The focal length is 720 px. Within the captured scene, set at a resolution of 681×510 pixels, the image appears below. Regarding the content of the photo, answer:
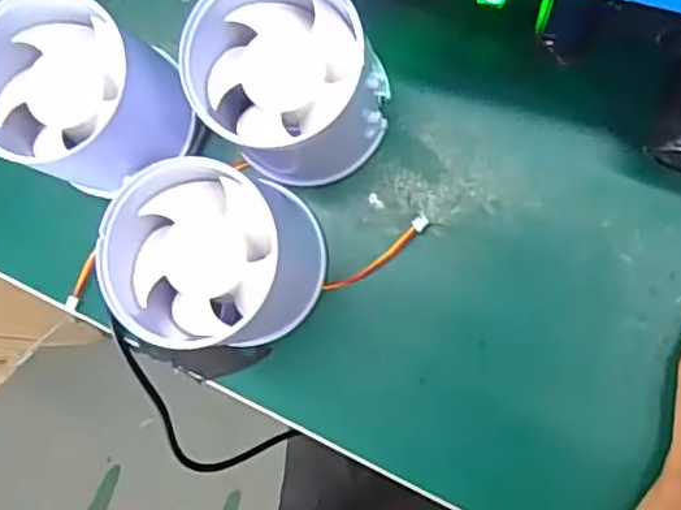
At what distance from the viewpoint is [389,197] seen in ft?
0.792

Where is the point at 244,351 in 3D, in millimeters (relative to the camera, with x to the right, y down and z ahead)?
(-32, 32, 244)

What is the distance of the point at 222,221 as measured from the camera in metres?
0.209

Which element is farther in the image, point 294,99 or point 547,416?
point 547,416

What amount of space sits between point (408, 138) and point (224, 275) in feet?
0.255

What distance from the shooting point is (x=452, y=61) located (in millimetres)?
237

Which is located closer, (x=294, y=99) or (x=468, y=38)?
(x=294, y=99)

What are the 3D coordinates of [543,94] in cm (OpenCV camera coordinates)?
(6.6, -5.2, 23.2)

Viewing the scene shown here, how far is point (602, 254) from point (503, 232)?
3.2 cm

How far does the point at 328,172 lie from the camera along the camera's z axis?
0.242 metres

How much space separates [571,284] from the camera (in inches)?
9.00

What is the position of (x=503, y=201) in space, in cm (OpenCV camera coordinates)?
(5.3, -1.8, 23.3)

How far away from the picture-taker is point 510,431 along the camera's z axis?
0.230m

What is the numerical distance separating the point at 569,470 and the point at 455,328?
56 millimetres

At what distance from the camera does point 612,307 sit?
0.226 m

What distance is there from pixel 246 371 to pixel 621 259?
12.7 cm

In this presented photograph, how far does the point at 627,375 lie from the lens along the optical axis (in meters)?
0.226

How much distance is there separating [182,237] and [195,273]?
1.1 centimetres

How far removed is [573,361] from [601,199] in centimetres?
5.2

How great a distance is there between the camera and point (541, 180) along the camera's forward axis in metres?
0.232

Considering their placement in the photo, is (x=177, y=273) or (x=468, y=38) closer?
(x=177, y=273)
